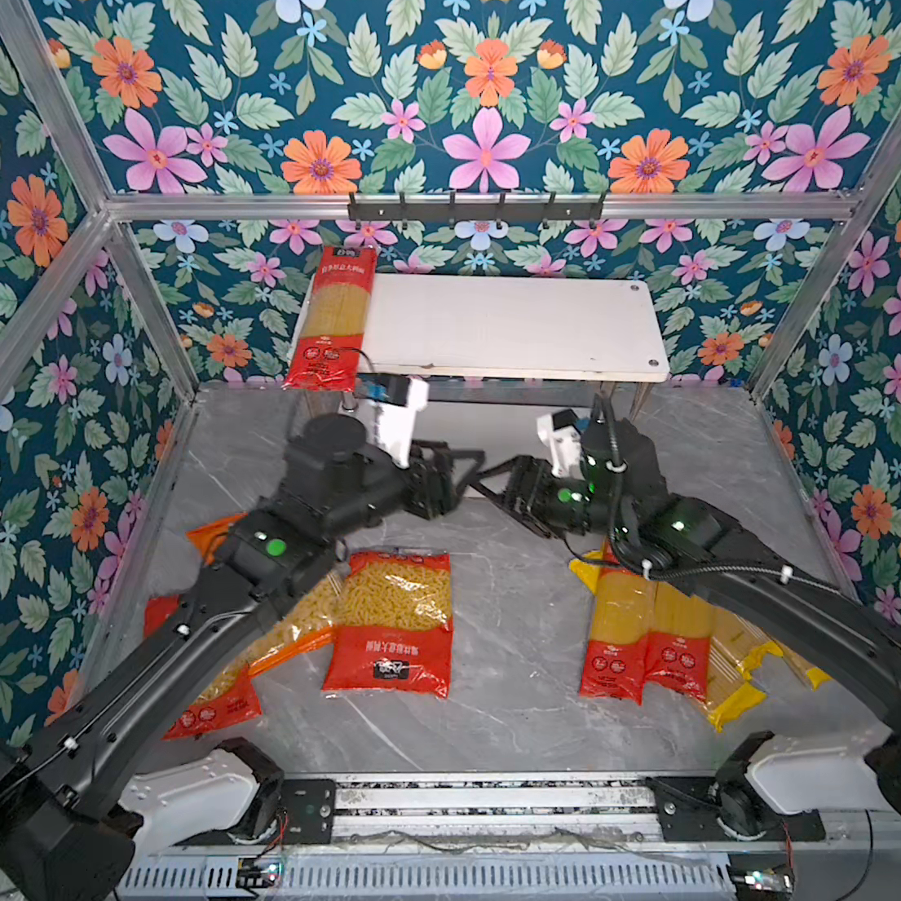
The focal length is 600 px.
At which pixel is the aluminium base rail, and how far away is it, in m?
(425, 809), 0.770 m
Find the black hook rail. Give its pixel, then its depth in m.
(403, 213), 0.938 m
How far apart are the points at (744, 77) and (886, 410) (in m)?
0.538
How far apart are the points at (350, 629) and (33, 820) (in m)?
0.524
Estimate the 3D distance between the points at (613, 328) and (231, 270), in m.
0.671
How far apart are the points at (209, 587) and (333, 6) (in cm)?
71.5
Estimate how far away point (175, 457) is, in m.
1.163
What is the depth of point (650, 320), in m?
0.832
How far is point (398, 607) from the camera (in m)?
0.893
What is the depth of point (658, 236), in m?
1.013
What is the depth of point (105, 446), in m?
1.007
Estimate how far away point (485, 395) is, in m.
1.225
